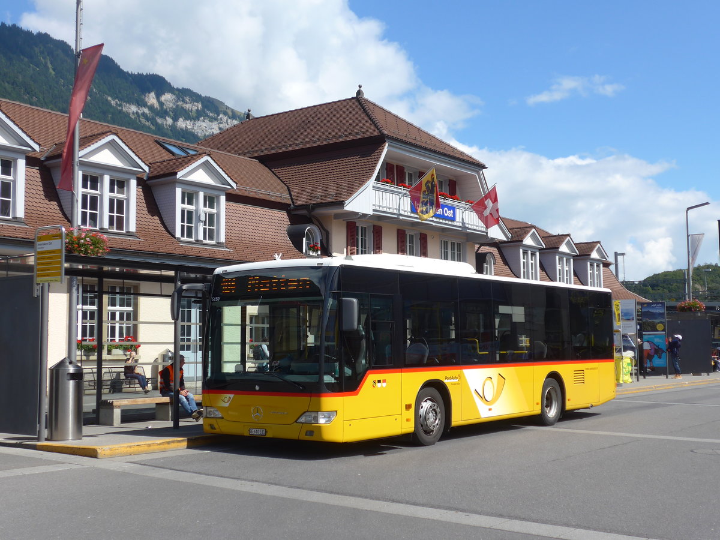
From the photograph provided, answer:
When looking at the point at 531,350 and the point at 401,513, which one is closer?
the point at 401,513

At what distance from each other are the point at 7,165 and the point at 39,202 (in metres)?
1.22

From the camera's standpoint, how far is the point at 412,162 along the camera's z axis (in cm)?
3391

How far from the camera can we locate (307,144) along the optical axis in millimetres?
33188

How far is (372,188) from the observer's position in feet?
99.5

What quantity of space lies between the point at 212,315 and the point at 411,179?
2323cm

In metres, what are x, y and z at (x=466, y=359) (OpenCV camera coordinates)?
(1.82, 1.52, 13.51)

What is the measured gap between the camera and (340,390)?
10961 millimetres

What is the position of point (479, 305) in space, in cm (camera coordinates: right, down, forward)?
(210, 63, 1396)

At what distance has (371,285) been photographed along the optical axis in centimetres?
1179

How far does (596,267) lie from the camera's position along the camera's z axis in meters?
52.1

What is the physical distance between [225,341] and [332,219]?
1851 cm

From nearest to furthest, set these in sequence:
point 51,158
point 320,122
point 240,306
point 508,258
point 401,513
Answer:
point 401,513 < point 240,306 < point 51,158 < point 320,122 < point 508,258

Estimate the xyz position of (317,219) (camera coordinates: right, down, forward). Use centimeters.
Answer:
(-161, -191, 3019)

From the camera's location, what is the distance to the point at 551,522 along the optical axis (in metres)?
7.23

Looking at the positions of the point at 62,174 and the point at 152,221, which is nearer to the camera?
the point at 62,174

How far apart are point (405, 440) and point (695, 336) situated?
1146 inches

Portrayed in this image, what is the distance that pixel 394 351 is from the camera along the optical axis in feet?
39.2

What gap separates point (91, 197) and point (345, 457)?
14.2 meters

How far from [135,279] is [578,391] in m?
9.46

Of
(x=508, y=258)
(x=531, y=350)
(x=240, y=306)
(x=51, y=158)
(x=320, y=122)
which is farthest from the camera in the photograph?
(x=508, y=258)

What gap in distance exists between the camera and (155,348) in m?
17.0

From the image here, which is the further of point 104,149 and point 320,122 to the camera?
point 320,122
